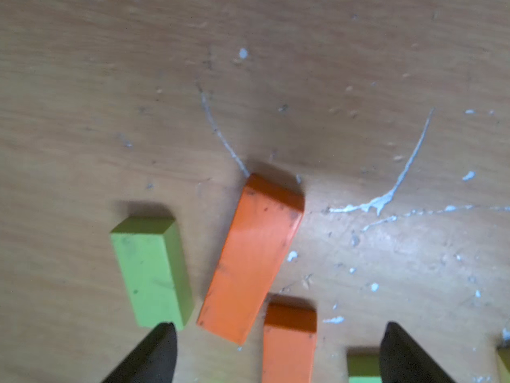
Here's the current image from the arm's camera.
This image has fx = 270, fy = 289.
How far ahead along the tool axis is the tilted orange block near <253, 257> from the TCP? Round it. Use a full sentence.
Measured along the approach axis, the fingertips are short of the tilted orange block near <253, 257> by 0.04 m.
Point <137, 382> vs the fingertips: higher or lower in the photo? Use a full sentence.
In the photo, point <137, 382> appears lower than the fingertips.
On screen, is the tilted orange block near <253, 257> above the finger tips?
Yes.
